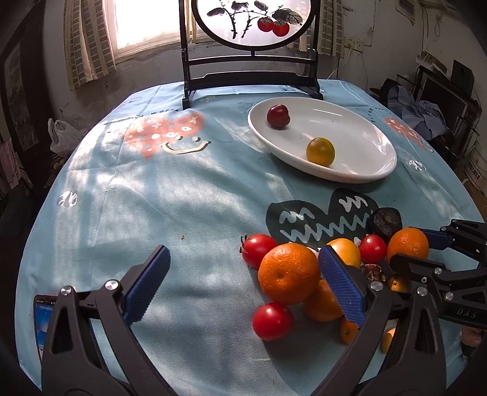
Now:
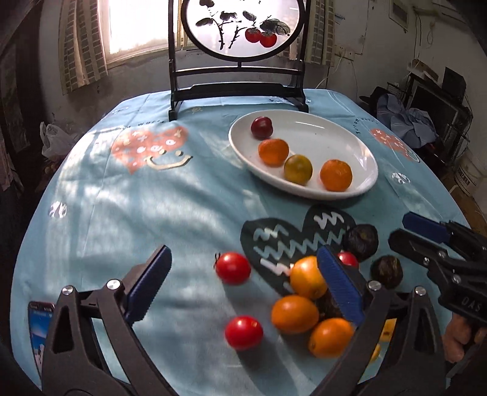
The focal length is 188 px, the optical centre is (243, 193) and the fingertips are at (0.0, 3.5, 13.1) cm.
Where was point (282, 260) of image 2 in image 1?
[310, 243]
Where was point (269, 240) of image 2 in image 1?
[296, 223]
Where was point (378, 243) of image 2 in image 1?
[402, 226]
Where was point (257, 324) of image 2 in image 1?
[288, 312]
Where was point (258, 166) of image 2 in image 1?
[281, 148]
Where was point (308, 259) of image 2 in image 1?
[337, 241]
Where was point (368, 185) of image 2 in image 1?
[388, 170]
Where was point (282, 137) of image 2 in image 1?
[300, 125]
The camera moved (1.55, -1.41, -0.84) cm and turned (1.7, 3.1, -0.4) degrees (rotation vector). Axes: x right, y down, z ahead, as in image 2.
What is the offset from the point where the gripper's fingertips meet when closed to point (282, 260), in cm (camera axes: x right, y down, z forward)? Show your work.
Same point in image 1: (310, 243)
Lens distortion: too large to triangulate
Estimated depth: about 18.1 cm
Right of the camera: about 4.0 cm
Down from the camera: about 6.9 cm
Offset = (right, down, depth) - fingertips = (4.0, 6.9, 18.1) - (0.0, 3.5, 13.1) = (4.0, 3.4, 5.0) cm
Would closing now pinch that exact spot? no
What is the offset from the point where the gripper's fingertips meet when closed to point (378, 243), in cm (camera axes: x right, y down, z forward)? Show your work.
Same point in image 1: (402, 226)
Lens distortion: too large to triangulate
Estimated depth: about 17.1 cm
Right of the camera: about 15.7 cm
Down from the camera: about 5.8 cm
Offset = (right, down, depth) - fingertips = (15.7, 5.8, 17.1) - (0.0, 3.5, 13.1) = (15.7, 2.3, 4.0) cm
Would closing now pinch that exact spot? no
